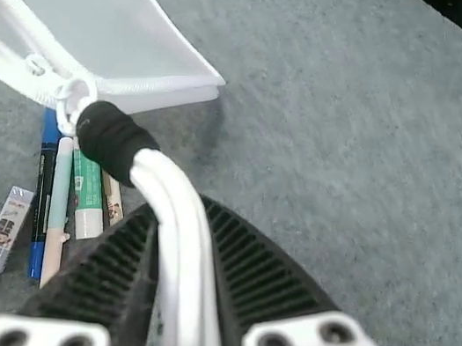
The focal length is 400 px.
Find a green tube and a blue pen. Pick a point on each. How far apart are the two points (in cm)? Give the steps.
Green tube: pixel (87, 190), depth: about 29.3 cm
Blue pen: pixel (43, 195), depth: about 29.1 cm
Offset across the image: about 3.1 cm
Depth offset = 29.3 - 29.1 = 0.2 cm
Total distance = sqrt(offset across the image^2 + depth offset^2) = sqrt(3.1^2 + 0.2^2) = 3.1 cm
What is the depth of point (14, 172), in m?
0.299
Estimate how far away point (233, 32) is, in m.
0.380
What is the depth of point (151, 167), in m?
0.127
